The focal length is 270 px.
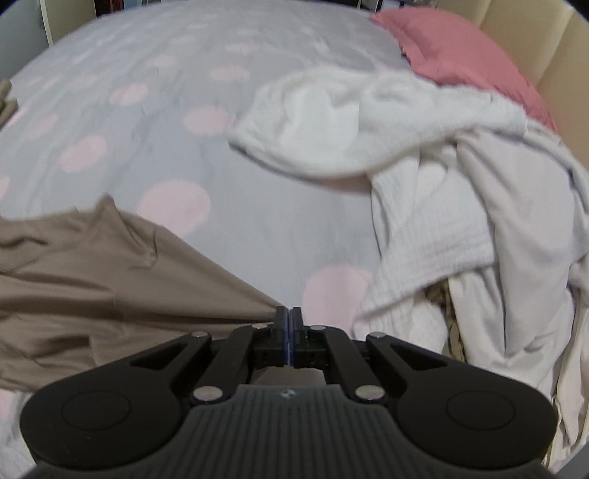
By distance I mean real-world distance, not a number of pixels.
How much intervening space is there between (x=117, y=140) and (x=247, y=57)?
31.4cm

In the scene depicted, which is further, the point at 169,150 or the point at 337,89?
the point at 337,89

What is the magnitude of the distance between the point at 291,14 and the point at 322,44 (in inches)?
14.48

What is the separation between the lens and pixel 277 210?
0.26m

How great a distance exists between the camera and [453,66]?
477mm

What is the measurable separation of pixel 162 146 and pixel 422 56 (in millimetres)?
703

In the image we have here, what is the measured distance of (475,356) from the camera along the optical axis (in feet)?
0.58

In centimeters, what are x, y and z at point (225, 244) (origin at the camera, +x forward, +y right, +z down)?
(23.1, -5.5, -0.4)

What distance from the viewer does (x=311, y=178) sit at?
0.28 meters

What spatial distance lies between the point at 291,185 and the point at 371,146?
0.291 ft

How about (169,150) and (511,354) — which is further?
(169,150)

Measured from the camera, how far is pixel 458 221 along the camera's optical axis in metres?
0.19

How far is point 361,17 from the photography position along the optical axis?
851mm

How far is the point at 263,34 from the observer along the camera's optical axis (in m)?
0.54

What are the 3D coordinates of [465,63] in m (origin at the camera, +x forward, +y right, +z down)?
(0.478, 0.447, -0.474)

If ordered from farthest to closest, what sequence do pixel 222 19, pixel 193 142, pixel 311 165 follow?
1. pixel 222 19
2. pixel 193 142
3. pixel 311 165

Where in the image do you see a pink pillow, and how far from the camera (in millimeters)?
(460, 48), 502 millimeters

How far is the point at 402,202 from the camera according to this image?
0.723ft
